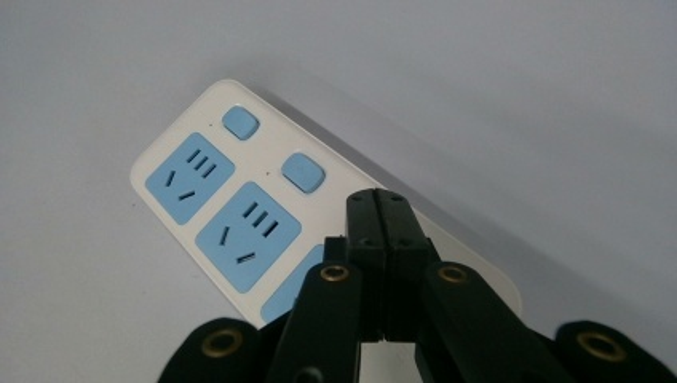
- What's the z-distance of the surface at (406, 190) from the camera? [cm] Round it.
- approximately 16 cm
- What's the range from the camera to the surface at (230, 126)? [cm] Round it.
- approximately 16 cm
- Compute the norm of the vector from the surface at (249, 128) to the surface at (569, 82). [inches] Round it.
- approximately 6 in
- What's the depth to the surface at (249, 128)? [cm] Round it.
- approximately 15 cm
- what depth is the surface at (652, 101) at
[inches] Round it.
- approximately 6 in
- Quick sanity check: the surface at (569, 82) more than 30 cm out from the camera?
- nope
